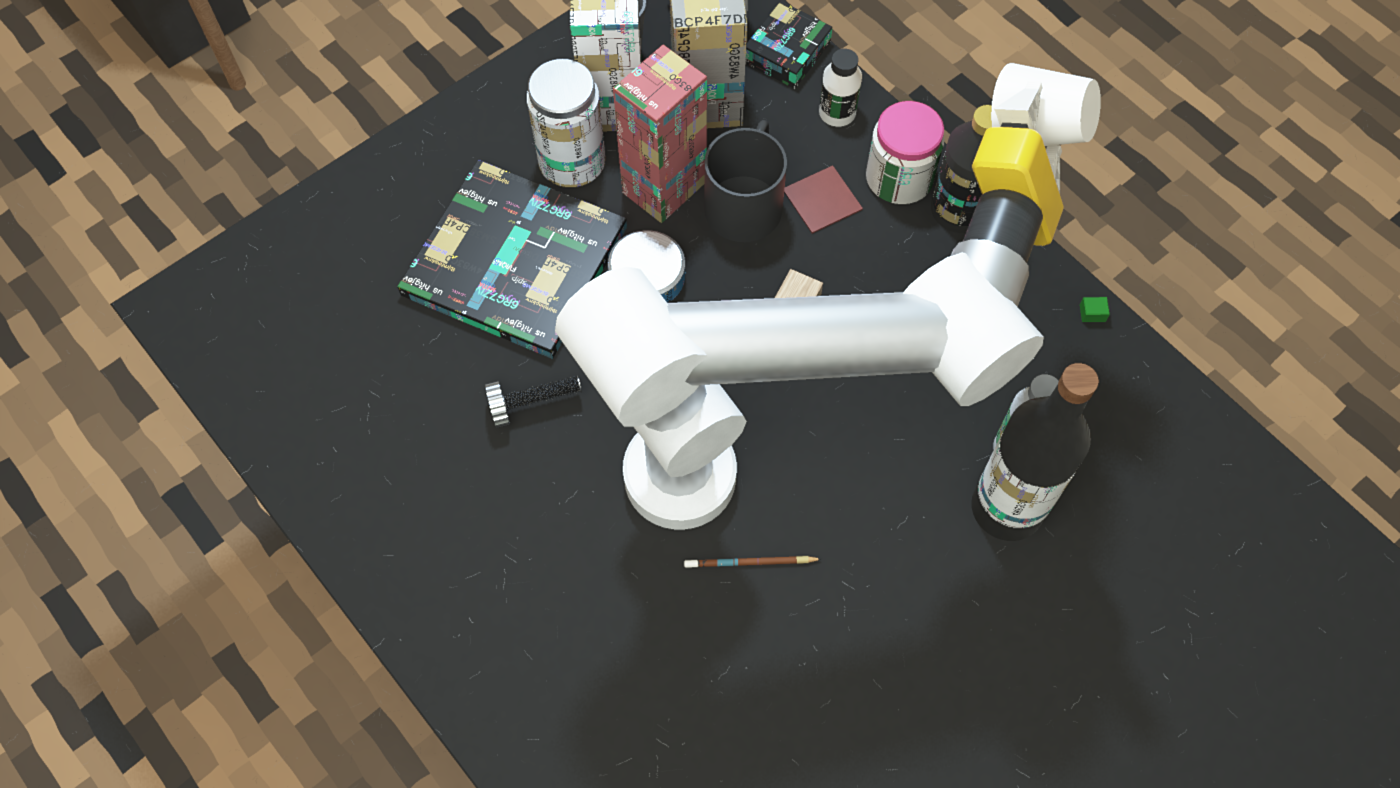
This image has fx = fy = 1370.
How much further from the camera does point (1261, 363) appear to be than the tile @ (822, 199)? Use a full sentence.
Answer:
Relative to the camera, point (1261, 363) is deeper than the tile @ (822, 199) by 0.61 m.
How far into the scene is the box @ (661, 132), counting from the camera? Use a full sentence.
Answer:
Measured from the camera, the box @ (661, 132) is 1.43 m away.
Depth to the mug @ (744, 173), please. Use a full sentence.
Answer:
The depth at the mug @ (744, 173) is 1.59 m.
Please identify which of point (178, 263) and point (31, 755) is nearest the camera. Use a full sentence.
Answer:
For point (178, 263) versus point (31, 755), closer to the camera is point (178, 263).
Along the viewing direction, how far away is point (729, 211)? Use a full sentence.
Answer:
The distance from the camera to point (729, 211) comes out to 1.51 m.
